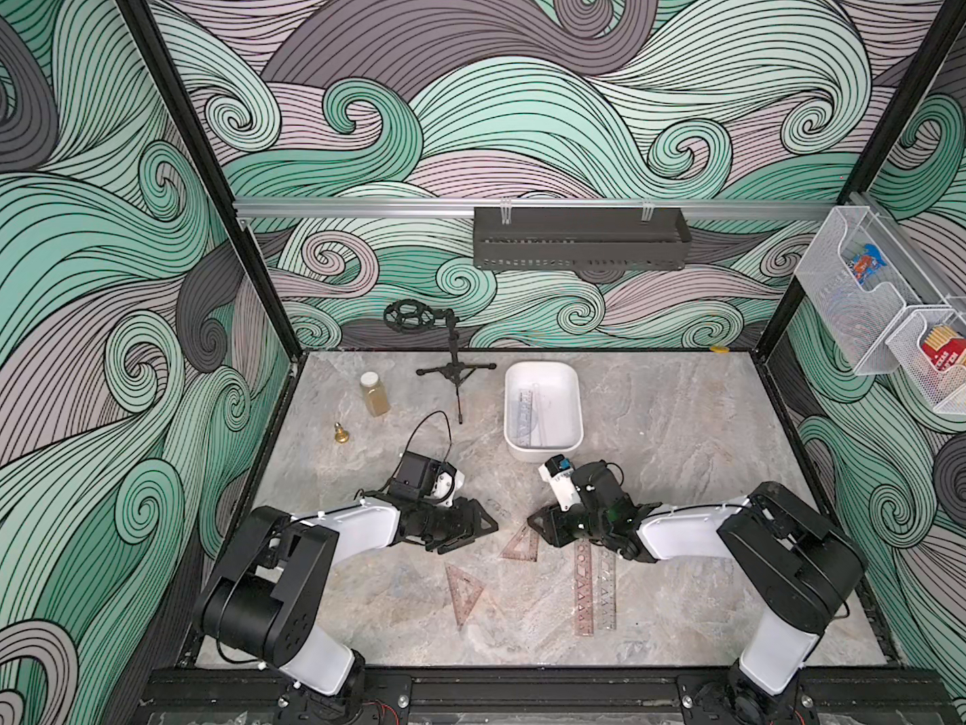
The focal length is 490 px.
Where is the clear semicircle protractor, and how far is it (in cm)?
(526, 414), 110.7 cm
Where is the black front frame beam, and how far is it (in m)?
(148, 690), 0.763 m
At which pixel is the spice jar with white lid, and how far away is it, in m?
(377, 404), 1.087 m
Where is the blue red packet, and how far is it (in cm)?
(865, 264), 85.3 cm
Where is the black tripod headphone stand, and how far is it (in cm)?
(412, 316), 97.0 cm
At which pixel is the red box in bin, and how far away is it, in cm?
(948, 351), 66.6 cm
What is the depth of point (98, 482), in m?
0.677
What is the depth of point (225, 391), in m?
0.981
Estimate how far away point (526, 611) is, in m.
0.842
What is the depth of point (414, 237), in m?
1.045
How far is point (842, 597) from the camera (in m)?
0.475
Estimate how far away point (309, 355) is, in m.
1.233
